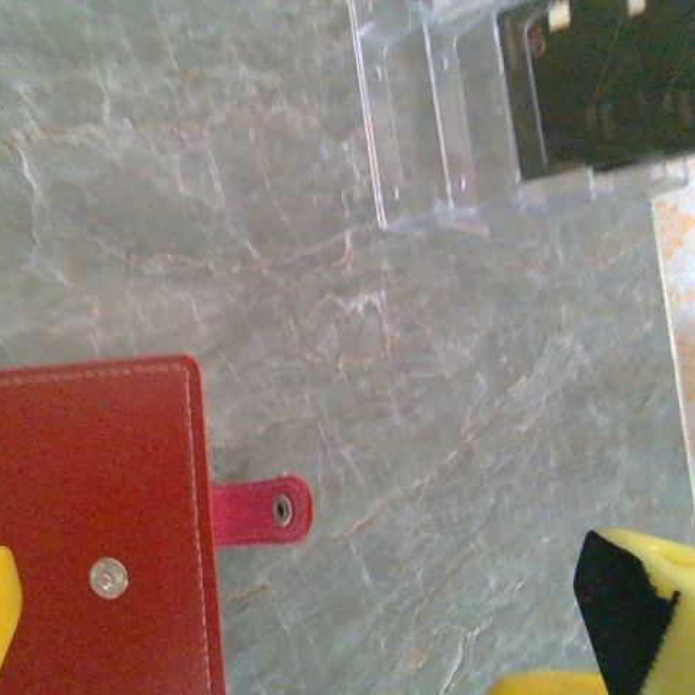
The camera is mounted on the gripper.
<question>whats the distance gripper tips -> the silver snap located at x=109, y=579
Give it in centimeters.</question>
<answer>6.3 centimeters</answer>
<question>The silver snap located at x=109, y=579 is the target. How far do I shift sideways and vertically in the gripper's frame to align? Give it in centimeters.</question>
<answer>left by 4.4 centimeters; down by 3.6 centimeters</answer>
